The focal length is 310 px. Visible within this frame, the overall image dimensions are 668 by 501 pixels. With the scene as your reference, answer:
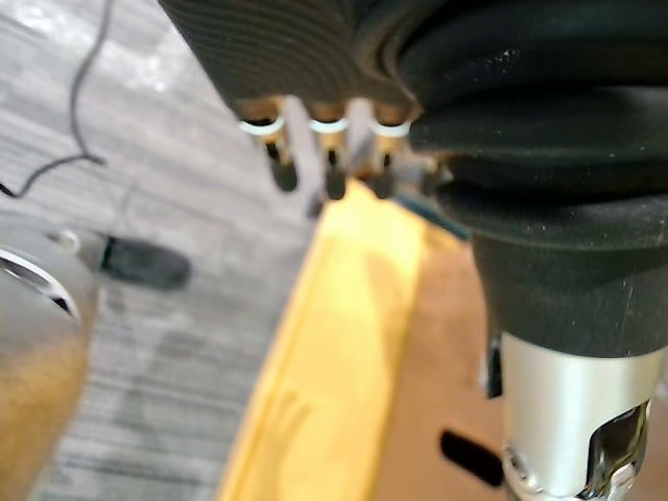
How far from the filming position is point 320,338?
1.261ft

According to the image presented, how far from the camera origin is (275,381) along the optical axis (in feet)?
1.171

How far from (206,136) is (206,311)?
0.989 ft

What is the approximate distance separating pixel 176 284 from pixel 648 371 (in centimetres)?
54.7

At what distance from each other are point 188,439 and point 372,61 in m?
0.573

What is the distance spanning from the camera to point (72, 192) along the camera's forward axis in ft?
1.494

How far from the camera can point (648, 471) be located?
177 millimetres

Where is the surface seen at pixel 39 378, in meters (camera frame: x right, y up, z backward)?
(-0.128, -0.050, -0.129)

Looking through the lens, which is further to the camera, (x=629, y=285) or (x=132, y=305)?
(x=132, y=305)

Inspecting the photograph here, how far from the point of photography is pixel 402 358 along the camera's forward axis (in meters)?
0.421

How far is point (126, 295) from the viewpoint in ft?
1.542

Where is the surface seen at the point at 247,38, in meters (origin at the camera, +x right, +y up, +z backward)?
(-0.021, 0.048, -0.068)

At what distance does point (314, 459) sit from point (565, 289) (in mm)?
378

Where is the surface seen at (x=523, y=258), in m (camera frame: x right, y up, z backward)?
(0.036, 0.000, -0.063)

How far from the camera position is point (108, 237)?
468 mm

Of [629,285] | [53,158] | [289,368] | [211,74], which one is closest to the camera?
[629,285]

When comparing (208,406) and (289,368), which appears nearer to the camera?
(289,368)

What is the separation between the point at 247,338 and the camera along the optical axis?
0.532 m

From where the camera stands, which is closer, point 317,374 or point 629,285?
point 629,285

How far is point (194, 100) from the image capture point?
21.44 inches

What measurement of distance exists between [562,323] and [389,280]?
0.371 meters

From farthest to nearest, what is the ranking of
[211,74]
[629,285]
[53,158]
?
[53,158] → [211,74] → [629,285]

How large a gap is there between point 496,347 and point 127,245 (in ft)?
1.785
